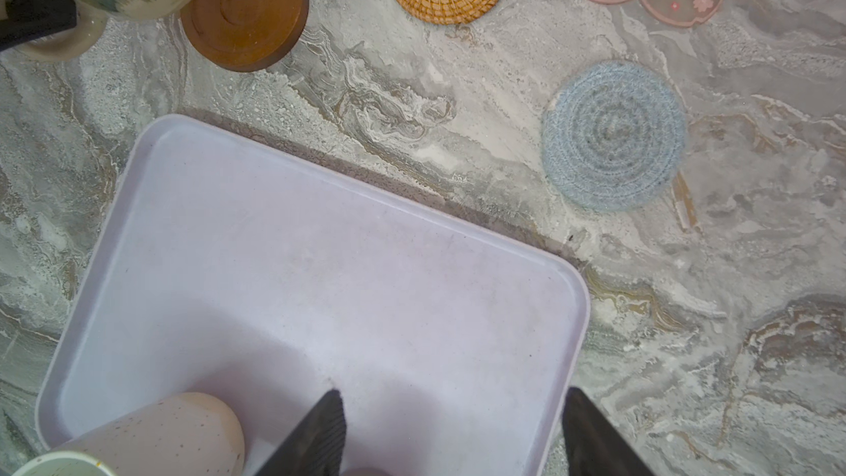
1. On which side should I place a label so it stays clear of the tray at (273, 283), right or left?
right
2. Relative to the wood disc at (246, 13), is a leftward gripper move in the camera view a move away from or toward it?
toward
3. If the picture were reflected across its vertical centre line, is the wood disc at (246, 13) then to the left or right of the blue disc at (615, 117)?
right
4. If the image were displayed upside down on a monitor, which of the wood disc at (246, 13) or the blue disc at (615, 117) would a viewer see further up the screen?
the blue disc
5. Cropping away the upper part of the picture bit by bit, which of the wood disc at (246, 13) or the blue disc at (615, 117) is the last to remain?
the blue disc
